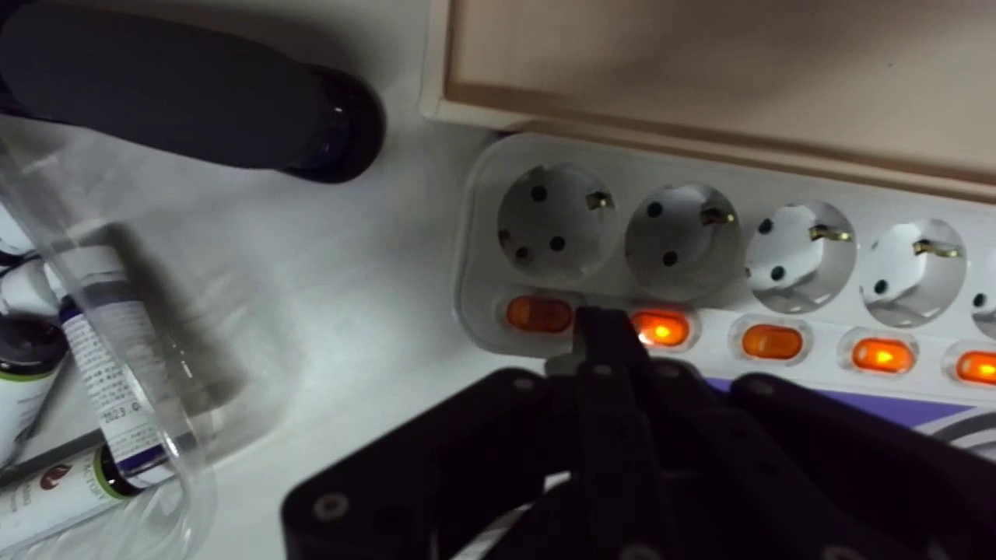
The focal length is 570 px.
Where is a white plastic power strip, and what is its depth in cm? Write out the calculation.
Location: (862, 285)
Endpoints: (721, 377), (746, 167)
Size in the image = sqrt((746 - 721)^2 + (377 - 167)^2) = 211 px
Physical size: about 7.3 cm
Distance = focal length * physical size / size in the image = 570 * 7.3 / 211 = 19.7 cm
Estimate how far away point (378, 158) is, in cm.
21.4
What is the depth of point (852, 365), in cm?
20.6
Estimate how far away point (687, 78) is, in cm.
21.3
